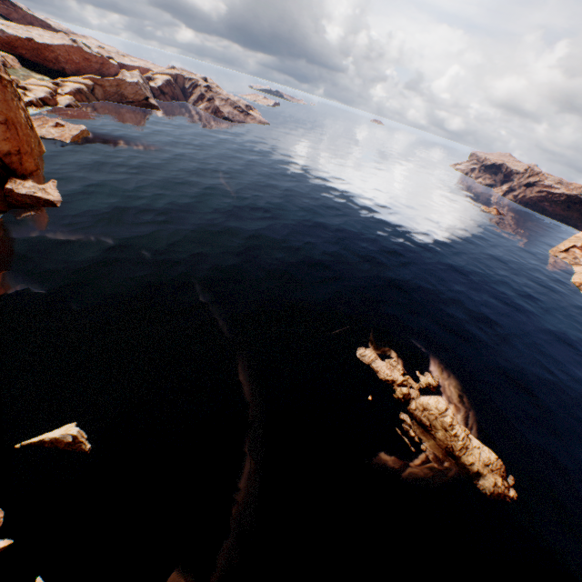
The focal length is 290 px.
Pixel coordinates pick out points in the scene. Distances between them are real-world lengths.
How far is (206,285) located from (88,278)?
41.6ft

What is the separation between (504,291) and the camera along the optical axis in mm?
57000

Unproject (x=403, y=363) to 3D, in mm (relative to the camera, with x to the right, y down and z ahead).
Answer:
(13218, 8509, 34250)

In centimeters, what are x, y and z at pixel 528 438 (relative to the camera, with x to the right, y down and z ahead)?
(2461, 1529, 3011)

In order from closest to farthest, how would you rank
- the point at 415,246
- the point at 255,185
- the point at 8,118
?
the point at 8,118, the point at 415,246, the point at 255,185

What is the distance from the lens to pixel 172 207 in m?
50.1

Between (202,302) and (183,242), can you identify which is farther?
(183,242)

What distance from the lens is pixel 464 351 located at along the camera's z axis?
38.9 meters

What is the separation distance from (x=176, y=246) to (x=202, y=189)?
75.9 ft

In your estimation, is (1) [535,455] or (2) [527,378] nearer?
(1) [535,455]

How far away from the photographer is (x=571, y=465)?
94.7ft

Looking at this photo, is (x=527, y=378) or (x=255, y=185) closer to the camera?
(x=527, y=378)

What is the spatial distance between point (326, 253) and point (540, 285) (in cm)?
5065

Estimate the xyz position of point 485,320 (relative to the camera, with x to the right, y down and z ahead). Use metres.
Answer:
(31.07, 4.73, 46.56)

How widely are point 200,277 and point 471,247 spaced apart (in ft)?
221

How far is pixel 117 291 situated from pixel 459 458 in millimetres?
37400

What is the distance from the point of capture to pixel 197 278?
36.9 meters

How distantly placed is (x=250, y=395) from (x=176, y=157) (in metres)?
65.3

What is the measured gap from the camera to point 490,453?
25.9 metres

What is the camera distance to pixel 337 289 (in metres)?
43.0

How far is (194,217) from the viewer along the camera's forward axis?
1939 inches

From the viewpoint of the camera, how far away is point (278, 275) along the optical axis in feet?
138

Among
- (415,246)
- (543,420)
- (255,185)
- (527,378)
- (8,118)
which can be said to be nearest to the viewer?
(543,420)
